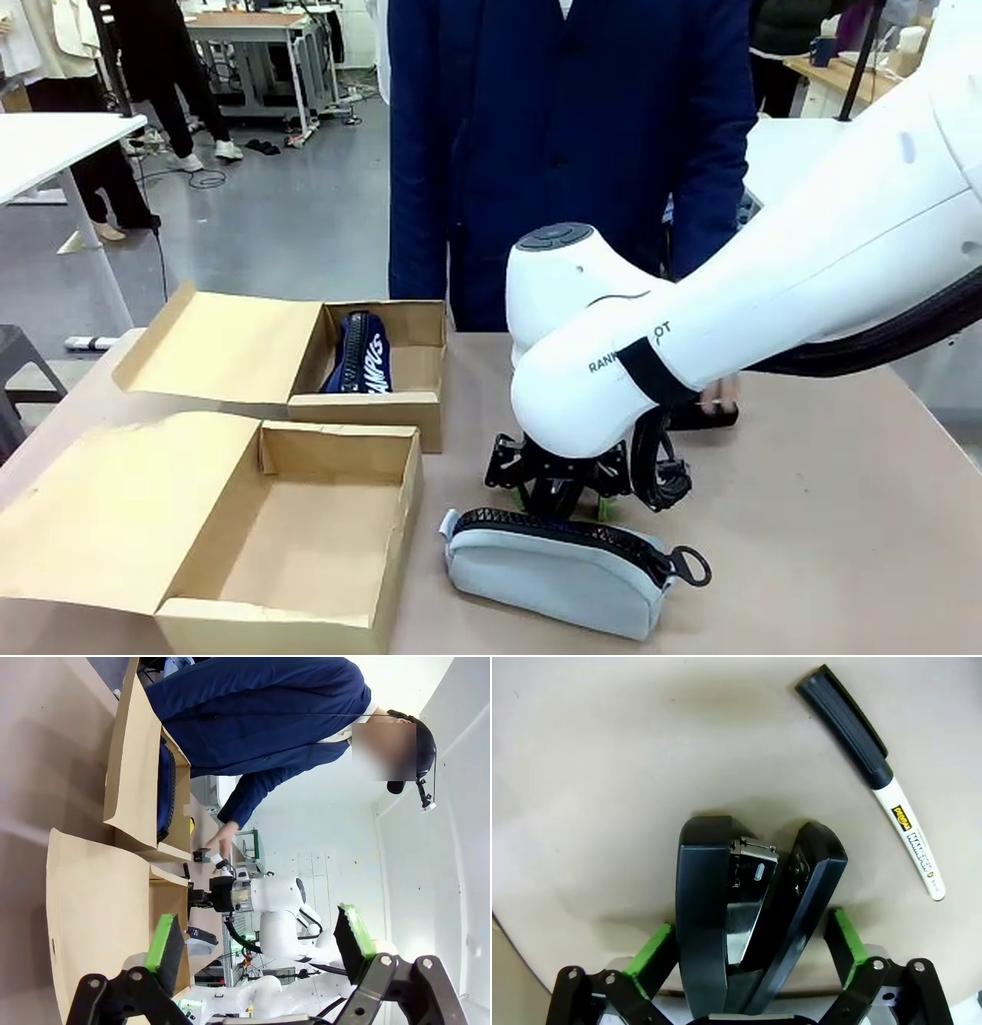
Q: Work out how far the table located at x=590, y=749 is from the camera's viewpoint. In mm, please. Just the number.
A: 94
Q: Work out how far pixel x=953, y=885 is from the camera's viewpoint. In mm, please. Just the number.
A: 134
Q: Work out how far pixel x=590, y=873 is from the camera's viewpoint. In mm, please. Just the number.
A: 117
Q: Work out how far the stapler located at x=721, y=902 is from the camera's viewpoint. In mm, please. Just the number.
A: 94
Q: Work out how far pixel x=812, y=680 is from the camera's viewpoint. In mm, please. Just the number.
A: 78
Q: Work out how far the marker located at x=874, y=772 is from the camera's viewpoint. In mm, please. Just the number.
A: 94
